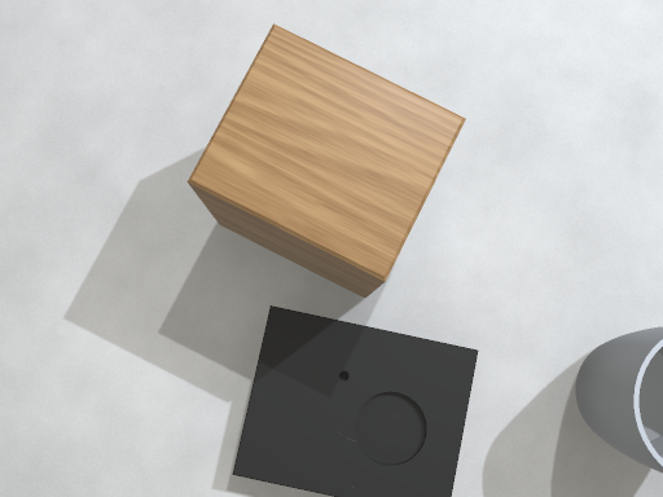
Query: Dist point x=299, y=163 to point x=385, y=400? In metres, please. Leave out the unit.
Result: 0.12
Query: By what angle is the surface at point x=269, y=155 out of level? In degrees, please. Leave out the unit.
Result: 0
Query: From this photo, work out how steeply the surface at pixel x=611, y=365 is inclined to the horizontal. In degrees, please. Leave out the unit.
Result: 88
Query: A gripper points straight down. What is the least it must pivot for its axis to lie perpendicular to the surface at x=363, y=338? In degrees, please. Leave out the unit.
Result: 0
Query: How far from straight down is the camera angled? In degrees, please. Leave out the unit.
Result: 8
